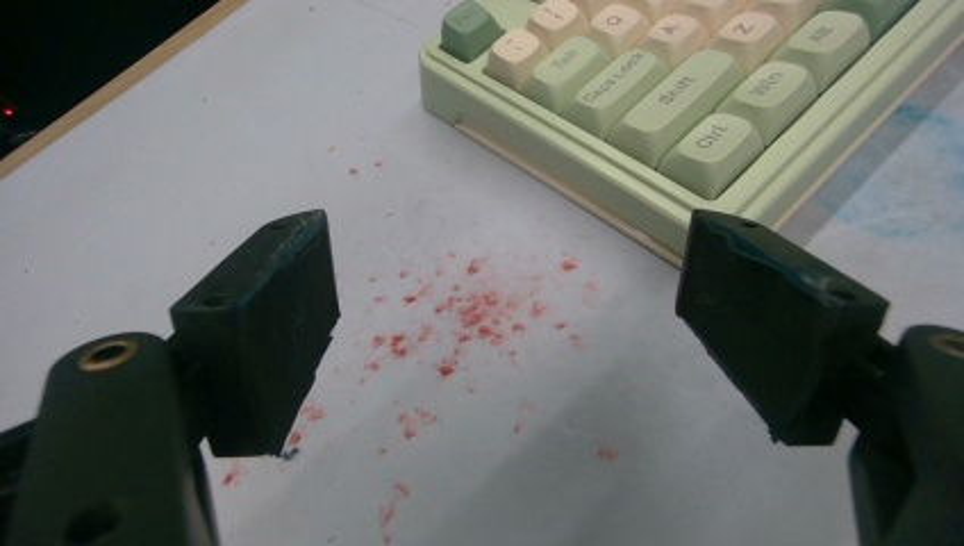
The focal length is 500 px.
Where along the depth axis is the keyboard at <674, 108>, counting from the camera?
13.9 cm

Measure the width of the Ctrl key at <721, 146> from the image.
1.6 cm

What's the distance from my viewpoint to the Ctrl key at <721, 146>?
12.8 cm

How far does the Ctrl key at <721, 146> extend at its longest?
2.3 cm

